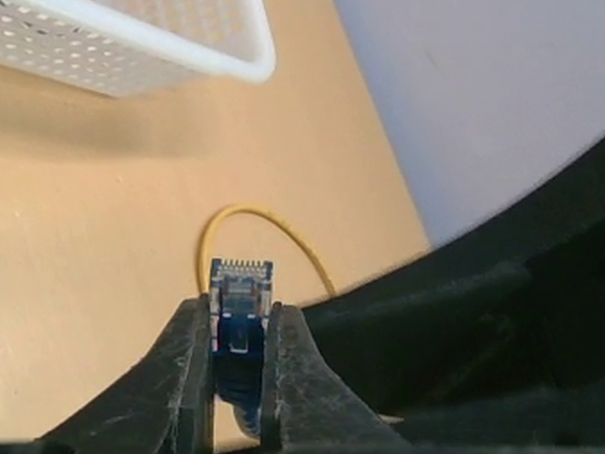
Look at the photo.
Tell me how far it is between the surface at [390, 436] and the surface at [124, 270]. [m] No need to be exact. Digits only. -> 0.35
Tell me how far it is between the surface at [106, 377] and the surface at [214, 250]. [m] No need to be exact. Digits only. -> 0.14
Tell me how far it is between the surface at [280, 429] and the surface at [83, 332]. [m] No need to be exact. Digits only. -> 0.31
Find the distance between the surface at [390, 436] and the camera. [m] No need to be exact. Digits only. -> 0.08
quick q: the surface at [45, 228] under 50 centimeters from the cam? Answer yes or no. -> yes
